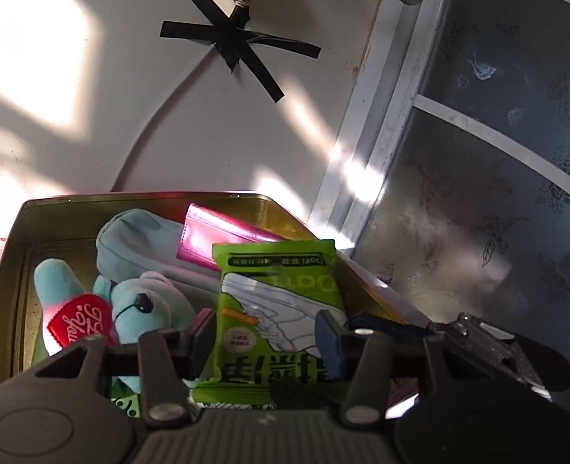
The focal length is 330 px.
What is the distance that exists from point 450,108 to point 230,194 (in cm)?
36.5

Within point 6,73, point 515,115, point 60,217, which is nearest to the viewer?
point 6,73

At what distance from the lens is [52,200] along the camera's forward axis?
0.932 feet

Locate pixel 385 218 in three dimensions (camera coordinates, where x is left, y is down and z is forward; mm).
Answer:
(-181, -25, 572)

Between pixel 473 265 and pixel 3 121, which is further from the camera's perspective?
pixel 473 265

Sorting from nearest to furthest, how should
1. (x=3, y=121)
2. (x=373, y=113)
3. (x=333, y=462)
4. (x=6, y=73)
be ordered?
(x=333, y=462) → (x=6, y=73) → (x=3, y=121) → (x=373, y=113)

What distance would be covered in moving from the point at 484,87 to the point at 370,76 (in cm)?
18.9

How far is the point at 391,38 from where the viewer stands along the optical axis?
442 millimetres

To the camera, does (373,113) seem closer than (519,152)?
No

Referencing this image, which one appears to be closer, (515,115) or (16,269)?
(16,269)

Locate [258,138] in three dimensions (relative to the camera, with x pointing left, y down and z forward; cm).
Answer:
(3.6, -13.1, 44.9)

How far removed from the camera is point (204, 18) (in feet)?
0.991

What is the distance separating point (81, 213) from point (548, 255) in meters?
0.608

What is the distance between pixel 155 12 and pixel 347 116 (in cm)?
36.0

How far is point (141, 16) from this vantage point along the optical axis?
0.258 metres

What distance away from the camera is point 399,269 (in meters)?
0.567

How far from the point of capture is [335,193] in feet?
1.906

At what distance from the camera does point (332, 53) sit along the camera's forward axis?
44.5cm

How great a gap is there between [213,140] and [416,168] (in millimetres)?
330

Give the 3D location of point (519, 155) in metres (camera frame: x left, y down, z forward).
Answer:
(-0.340, -0.111, 0.380)

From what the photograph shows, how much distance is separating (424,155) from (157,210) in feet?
1.360

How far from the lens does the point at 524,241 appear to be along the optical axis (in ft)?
1.288

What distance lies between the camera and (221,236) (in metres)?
0.285
